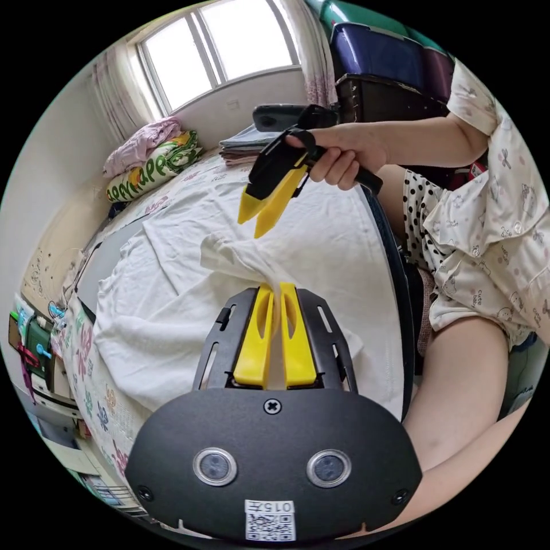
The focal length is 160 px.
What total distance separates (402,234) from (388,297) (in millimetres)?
537

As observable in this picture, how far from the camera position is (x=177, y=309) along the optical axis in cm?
35.6

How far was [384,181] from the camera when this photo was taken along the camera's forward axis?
22.58 inches

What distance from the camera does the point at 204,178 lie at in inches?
40.66

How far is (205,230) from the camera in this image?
48.6cm

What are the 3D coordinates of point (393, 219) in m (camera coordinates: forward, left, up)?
(0.620, -0.553, 0.297)

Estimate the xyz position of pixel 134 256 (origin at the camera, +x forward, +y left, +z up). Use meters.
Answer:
(0.659, 0.770, 0.135)

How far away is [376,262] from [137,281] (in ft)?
2.859

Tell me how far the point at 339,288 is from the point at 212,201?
602mm

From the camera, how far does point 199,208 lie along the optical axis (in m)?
0.596

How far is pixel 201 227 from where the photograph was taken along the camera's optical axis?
500mm

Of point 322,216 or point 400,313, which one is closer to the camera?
point 400,313

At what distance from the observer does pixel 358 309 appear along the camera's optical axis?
30.8 cm

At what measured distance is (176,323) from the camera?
33.6 cm

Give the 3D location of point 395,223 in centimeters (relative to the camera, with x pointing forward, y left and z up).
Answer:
(62.5, -56.4, 27.9)

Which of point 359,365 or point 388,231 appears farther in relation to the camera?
point 388,231

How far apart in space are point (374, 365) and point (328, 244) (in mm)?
297

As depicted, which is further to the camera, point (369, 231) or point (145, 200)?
point (145, 200)

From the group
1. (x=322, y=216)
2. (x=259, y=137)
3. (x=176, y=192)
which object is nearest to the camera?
(x=322, y=216)

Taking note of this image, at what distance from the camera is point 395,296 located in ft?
1.011

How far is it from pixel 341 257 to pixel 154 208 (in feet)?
4.587

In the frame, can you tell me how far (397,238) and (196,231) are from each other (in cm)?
89.0

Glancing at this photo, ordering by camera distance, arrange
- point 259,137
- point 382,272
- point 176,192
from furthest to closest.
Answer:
point 176,192 > point 259,137 > point 382,272
